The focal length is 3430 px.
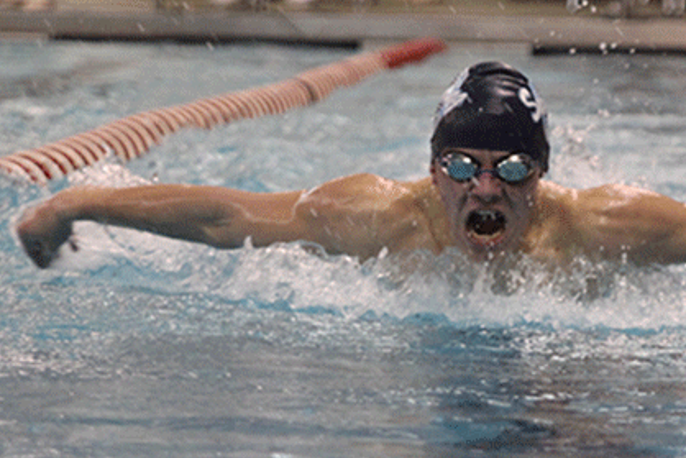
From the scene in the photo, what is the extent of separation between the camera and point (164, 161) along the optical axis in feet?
38.0

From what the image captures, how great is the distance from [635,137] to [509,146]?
6.53 m

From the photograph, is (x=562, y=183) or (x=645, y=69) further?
(x=645, y=69)

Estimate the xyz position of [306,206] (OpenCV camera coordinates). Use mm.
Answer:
(-76, -47, 7022)

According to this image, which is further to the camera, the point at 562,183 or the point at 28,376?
the point at 562,183

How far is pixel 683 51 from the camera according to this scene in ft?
61.6

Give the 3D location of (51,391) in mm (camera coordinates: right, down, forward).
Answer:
(-481, 269, 5680)

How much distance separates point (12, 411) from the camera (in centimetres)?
542

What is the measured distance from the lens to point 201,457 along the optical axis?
497 cm

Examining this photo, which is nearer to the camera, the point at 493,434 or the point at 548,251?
the point at 493,434

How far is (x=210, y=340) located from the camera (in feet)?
21.3

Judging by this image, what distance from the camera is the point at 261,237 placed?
7.05 meters

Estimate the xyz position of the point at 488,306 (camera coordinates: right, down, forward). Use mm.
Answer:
(291, 155, 6866)

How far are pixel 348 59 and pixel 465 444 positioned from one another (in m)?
12.0

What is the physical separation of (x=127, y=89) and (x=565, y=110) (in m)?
2.24

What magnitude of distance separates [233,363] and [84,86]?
9759mm

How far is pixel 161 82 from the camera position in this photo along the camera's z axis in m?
16.3

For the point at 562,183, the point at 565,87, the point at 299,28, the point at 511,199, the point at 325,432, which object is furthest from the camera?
the point at 299,28

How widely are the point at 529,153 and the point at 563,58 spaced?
39.2 feet

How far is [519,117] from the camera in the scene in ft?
21.9

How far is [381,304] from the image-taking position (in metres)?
6.98

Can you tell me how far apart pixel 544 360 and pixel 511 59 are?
12182mm

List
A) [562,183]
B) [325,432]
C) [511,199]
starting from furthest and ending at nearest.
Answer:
[562,183]
[511,199]
[325,432]
